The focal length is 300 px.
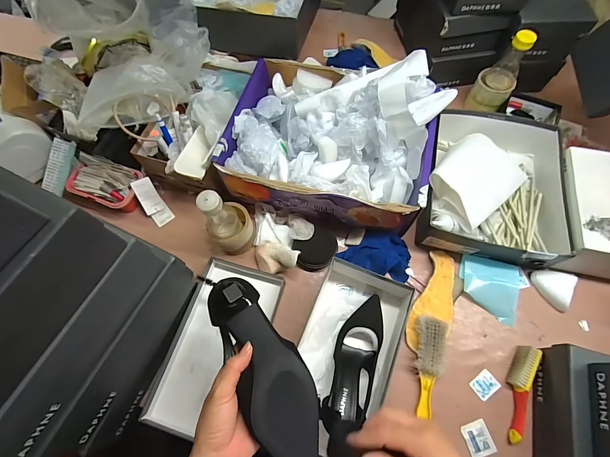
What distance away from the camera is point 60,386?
0.366 metres

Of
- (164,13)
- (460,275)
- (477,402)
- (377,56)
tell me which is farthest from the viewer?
(377,56)

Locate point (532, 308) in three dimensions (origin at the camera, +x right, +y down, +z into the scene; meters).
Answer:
(0.445, 0.157, 0.591)

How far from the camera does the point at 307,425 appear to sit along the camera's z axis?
323mm

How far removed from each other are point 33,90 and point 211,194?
2.025 feet

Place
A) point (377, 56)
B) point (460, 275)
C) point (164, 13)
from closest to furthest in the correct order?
1. point (460, 275)
2. point (164, 13)
3. point (377, 56)

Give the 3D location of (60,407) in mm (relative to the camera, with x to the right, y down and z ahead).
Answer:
(-303, 223, 376)

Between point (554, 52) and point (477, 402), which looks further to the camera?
point (554, 52)

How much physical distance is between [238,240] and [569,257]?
0.616 m

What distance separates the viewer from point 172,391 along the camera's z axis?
0.551 m

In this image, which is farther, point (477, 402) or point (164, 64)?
point (164, 64)

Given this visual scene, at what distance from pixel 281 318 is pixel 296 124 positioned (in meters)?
0.399

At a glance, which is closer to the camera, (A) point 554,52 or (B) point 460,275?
(B) point 460,275

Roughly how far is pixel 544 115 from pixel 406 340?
0.632 metres

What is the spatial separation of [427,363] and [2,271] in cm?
57.6

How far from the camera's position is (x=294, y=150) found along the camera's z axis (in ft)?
2.194

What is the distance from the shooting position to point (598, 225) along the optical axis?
0.533m

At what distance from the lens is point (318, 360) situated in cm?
54.8

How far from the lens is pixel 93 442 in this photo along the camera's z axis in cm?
45.6

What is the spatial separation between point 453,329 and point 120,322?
57.0cm

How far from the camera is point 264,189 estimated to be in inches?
23.49

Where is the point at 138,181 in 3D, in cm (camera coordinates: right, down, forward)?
(-37.6, -10.6, 68.5)

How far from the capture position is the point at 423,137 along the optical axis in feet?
1.925
